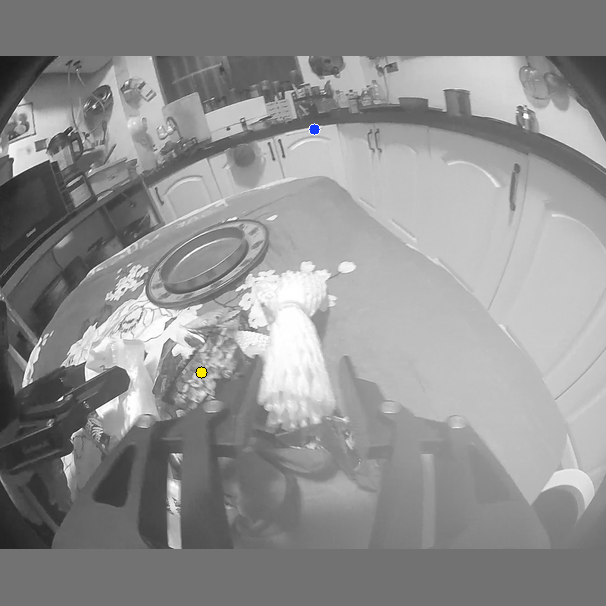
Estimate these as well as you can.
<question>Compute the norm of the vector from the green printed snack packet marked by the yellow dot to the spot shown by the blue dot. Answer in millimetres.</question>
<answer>From the green printed snack packet marked by the yellow dot to the spot shown by the blue dot it is 1511 millimeters.</answer>
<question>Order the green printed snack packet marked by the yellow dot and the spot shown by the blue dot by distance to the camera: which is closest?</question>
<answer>Looking at the green printed snack packet marked by the yellow dot and the spot shown by the blue dot, the camera sits closer to the green printed snack packet marked by the yellow dot.</answer>
